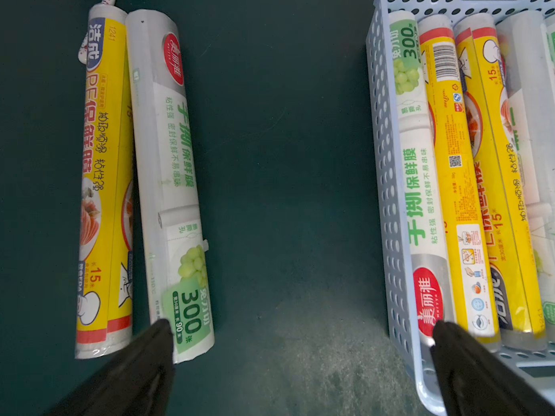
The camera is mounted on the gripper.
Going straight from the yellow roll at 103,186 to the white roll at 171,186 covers 6.4 centimeters.
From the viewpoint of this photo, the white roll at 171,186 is 23.2 centimeters away.
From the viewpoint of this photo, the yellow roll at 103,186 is 23.9 centimeters away.
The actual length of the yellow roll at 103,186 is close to 30.5 centimeters.
